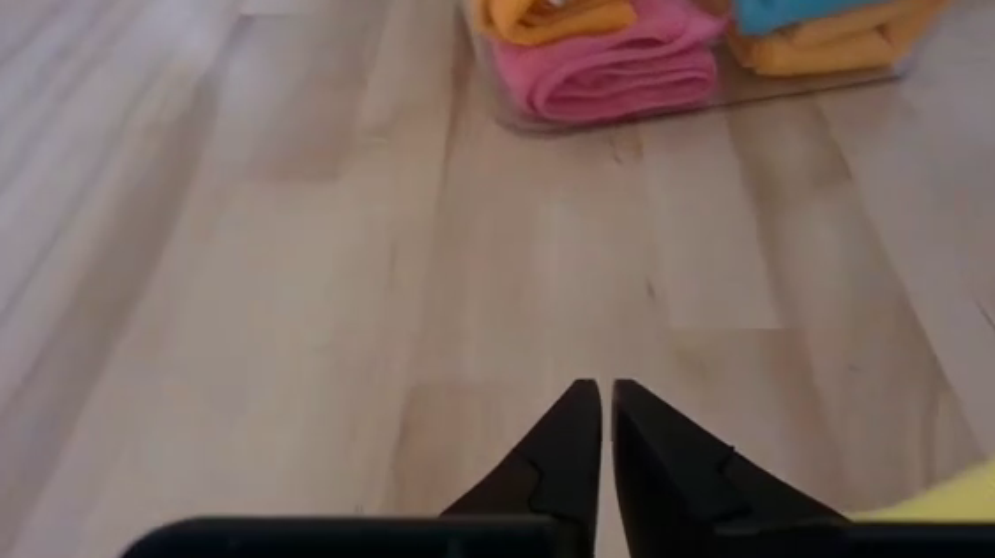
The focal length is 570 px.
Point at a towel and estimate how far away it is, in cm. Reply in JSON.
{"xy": [591, 78], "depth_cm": 26.1}
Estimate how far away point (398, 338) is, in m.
0.21
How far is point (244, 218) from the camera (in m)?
0.25
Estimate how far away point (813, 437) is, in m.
0.19
